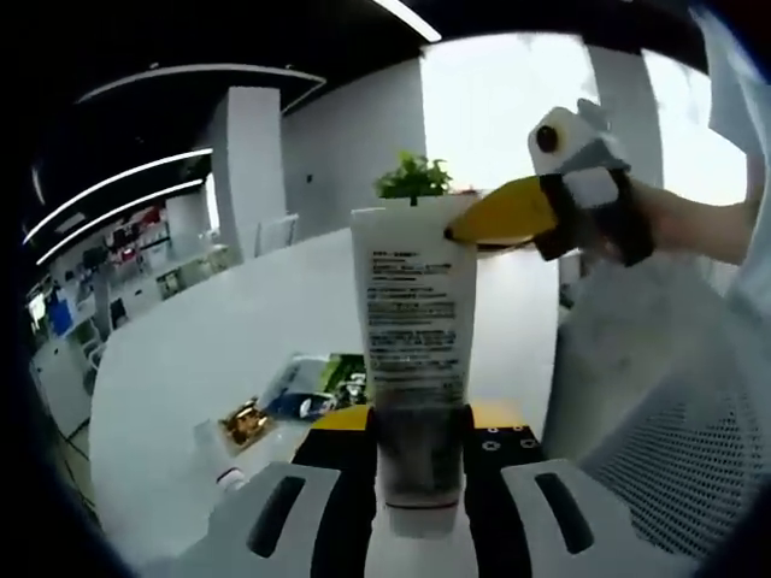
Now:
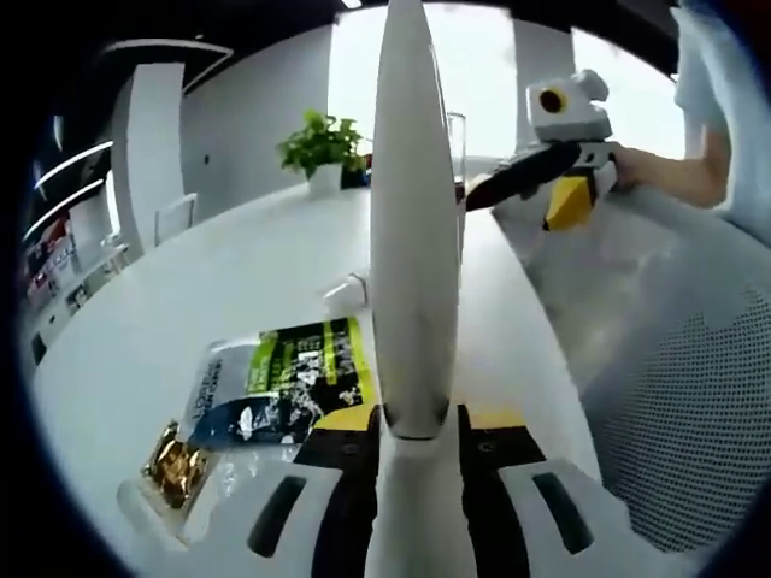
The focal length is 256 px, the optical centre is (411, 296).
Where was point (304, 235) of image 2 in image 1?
hidden
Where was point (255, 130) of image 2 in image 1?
[356, 156]
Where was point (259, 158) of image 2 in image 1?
[360, 182]
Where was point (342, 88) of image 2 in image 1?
[437, 121]
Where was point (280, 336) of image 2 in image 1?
[343, 359]
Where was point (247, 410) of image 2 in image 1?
[308, 400]
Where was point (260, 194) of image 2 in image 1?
hidden
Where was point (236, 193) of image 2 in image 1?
[337, 212]
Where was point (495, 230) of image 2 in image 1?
[554, 287]
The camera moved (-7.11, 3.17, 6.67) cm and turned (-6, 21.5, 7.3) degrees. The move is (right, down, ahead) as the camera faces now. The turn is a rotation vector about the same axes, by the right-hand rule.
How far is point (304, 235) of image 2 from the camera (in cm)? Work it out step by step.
Match in image 1: hidden, so can't triangulate
Estimated depth ~ 47.1 cm
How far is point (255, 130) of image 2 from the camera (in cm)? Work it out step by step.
Match in image 1: (356, 156)
Lens distortion: too large to triangulate
Estimated depth ~ 177.3 cm
